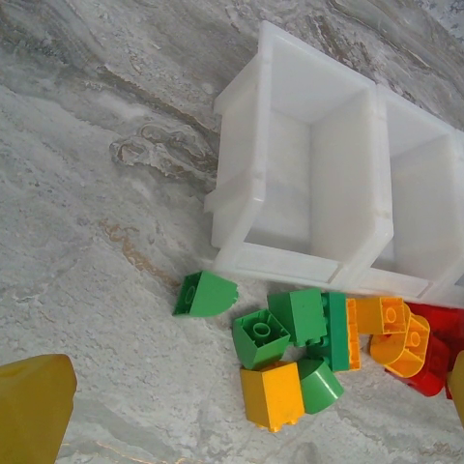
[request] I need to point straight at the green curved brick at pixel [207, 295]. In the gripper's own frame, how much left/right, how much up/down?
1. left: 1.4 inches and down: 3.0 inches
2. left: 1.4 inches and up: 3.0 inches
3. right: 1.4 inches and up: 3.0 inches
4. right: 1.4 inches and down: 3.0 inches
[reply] 1.
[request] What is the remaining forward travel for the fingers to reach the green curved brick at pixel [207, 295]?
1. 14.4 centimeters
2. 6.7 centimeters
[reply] 1.
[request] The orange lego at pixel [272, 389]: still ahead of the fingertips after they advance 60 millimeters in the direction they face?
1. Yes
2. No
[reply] 1.
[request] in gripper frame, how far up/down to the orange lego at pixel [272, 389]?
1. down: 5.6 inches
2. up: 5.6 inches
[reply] 1.
